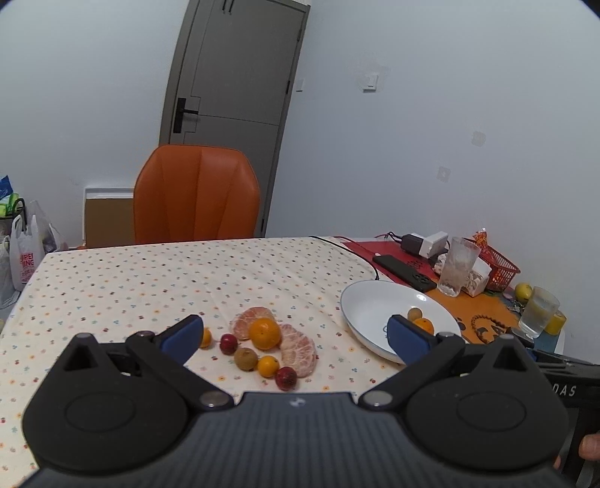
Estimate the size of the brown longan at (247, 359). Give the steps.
Physical span ~ 2.8 cm
Edge pixels: (233, 359), (258, 359)
Span in pixels = 258 - 233 = 25 px
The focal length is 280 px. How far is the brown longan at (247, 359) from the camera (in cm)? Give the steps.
Depth = focal length * physical span / span in pixels = 280 * 2.8 / 25 = 31.4 cm
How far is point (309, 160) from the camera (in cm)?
167.7
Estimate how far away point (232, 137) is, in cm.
177.9
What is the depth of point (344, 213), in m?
1.431
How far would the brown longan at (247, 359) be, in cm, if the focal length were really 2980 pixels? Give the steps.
Depth = focal length * physical span / span in pixels = 2980 * 2.8 / 25 = 333.8 cm
